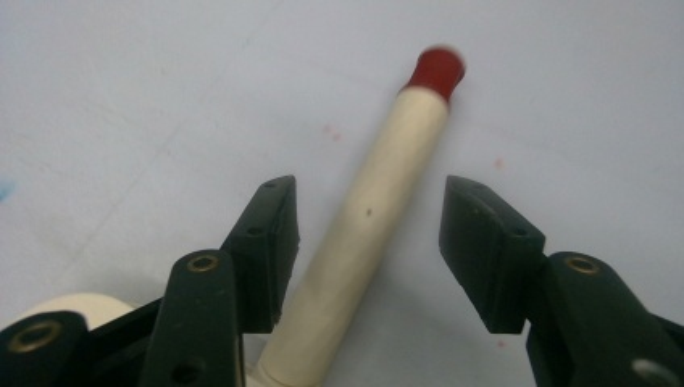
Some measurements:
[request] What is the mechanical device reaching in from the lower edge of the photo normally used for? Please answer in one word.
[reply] Grasping
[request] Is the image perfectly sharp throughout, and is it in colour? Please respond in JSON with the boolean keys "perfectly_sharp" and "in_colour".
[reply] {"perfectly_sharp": false, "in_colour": true}
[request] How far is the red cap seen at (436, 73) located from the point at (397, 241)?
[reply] 2.8 inches
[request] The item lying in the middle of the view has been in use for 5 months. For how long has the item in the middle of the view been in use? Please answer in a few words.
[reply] 5 months
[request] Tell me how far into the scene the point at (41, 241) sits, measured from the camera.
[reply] 5.3 inches
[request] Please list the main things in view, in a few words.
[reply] Pale rod with red end, dark gripper jaws, whitish surface
